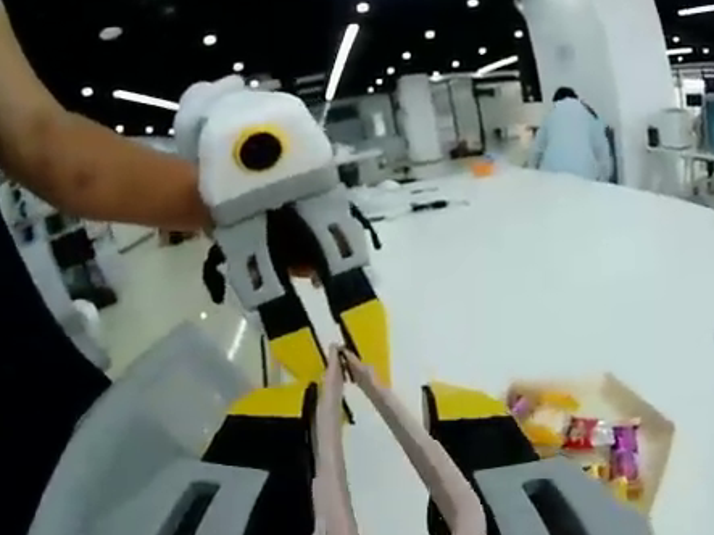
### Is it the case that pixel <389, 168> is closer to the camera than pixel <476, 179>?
no

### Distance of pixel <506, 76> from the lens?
14.8 ft

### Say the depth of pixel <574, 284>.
1.7 ft

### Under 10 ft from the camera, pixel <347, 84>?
no

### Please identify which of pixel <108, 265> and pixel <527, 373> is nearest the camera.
pixel <527, 373>

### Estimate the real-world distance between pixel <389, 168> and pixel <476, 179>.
14.1 ft

